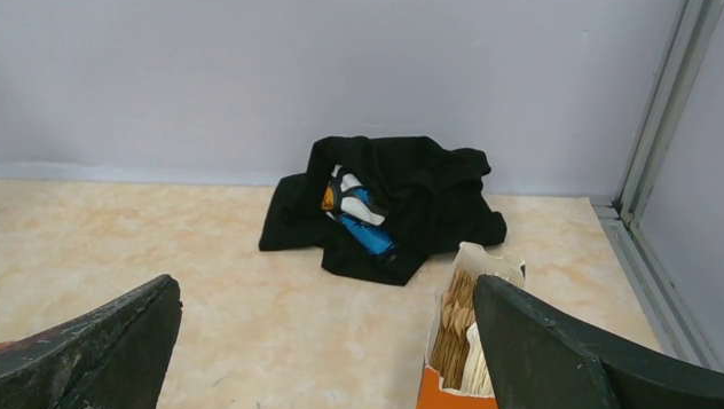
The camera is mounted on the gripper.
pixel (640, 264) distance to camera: 622mm
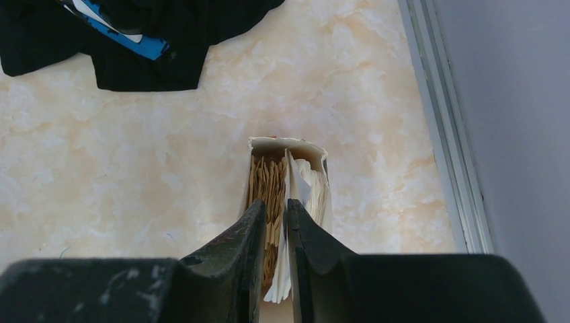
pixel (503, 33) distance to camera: 314mm
